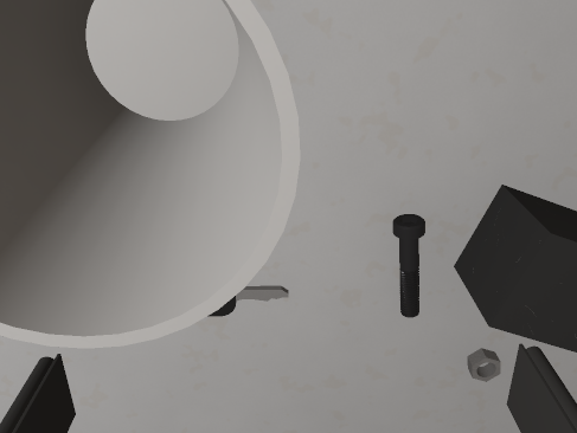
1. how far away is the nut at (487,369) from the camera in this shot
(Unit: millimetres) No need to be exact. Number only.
248
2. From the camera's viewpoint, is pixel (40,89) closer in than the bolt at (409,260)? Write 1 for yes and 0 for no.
1
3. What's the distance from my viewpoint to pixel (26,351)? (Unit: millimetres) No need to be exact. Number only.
237
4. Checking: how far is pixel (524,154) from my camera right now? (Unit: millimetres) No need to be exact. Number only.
203
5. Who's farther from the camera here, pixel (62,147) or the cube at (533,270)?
cube at (533,270)
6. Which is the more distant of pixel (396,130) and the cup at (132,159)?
pixel (396,130)
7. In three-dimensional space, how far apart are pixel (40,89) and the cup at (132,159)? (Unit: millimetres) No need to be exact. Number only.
31
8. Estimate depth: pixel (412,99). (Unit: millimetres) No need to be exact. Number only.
192
